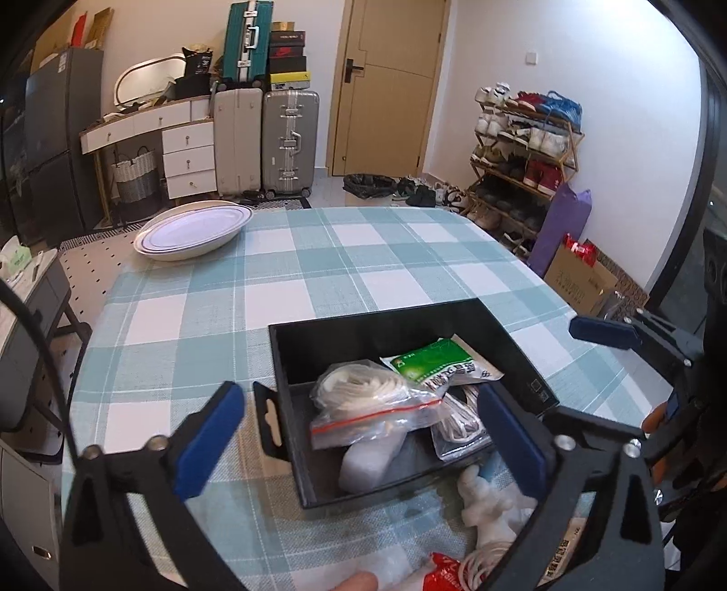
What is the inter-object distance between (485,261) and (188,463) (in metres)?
0.486

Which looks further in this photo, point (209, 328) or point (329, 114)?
point (329, 114)

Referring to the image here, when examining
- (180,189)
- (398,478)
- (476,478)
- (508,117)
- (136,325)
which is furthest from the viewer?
(180,189)

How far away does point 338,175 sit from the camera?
2256 mm

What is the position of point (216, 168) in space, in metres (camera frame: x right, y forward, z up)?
(-0.914, 1.443, 0.840)

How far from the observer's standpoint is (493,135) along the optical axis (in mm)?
1281

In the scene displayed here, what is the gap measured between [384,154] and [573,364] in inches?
95.30

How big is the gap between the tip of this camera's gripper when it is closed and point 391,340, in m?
0.098

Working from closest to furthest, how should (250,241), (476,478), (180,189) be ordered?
(476,478), (250,241), (180,189)

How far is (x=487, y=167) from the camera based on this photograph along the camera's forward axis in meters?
1.462

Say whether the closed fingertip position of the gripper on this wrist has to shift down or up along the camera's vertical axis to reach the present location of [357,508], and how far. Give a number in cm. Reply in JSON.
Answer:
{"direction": "down", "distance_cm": 9.3}

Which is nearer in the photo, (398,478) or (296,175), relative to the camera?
(398,478)

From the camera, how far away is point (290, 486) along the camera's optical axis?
161 mm

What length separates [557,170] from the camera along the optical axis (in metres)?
1.051

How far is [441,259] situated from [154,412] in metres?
0.432

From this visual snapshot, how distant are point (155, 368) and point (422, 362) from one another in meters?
0.249

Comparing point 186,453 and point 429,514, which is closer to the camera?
point 186,453

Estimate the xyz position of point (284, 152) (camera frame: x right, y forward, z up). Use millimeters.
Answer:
(-485, 1515, 933)

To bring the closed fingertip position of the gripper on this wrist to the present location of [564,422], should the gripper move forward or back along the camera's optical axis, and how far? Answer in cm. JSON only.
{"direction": "back", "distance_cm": 3.2}

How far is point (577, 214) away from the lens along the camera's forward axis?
3.376ft

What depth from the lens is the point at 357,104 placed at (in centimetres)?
185.9

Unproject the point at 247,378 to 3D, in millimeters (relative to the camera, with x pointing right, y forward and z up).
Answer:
(-101, 225, -67)

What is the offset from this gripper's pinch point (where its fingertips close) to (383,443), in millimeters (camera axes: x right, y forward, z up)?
(12, 14, -46)

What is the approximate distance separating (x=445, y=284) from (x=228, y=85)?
1747mm

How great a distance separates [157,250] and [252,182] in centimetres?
154.8

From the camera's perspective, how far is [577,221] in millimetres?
1059

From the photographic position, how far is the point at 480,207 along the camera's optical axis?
1.736m
